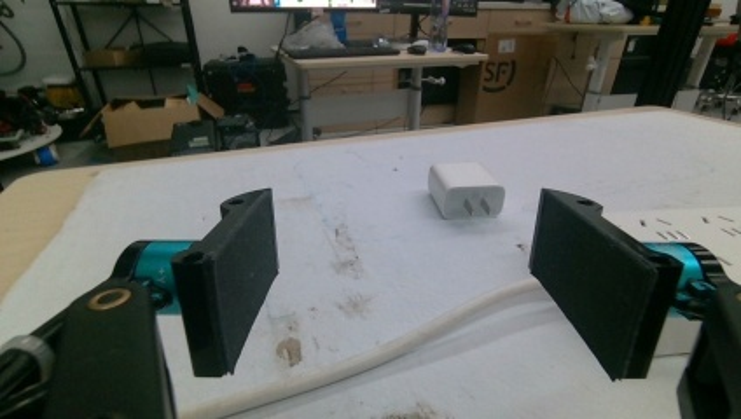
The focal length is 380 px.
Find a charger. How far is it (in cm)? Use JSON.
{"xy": [467, 192], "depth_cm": 28.0}
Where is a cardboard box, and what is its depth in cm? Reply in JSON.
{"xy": [502, 84], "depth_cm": 255.9}
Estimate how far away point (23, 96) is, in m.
2.31
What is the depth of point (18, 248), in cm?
26.3
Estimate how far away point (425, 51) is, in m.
1.55
